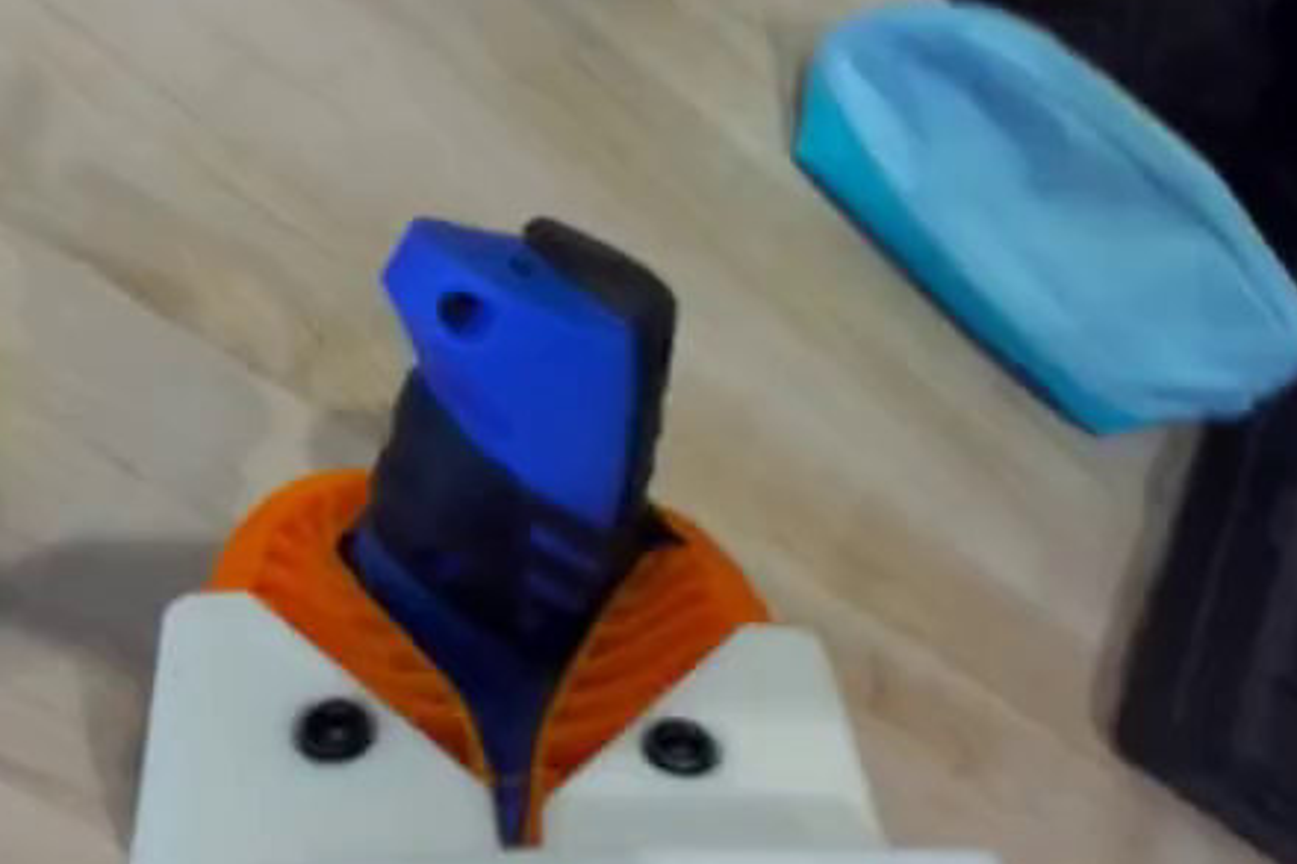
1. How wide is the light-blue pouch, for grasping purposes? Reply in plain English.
Something like 10.2 centimetres.
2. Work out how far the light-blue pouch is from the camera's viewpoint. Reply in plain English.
Around 40.5 centimetres.
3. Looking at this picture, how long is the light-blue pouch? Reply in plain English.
I'd put the light-blue pouch at 23.1 centimetres.
